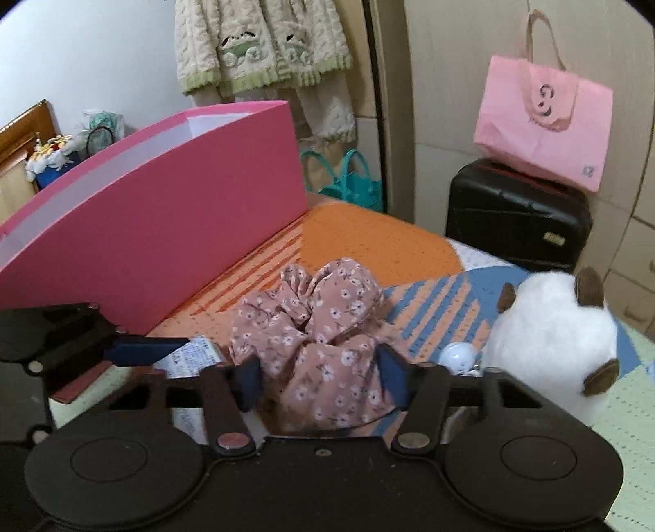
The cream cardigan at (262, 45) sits 26.2 inches from the camera.
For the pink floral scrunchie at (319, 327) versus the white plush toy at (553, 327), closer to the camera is the white plush toy.
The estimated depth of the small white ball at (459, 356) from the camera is 5.5 inches.
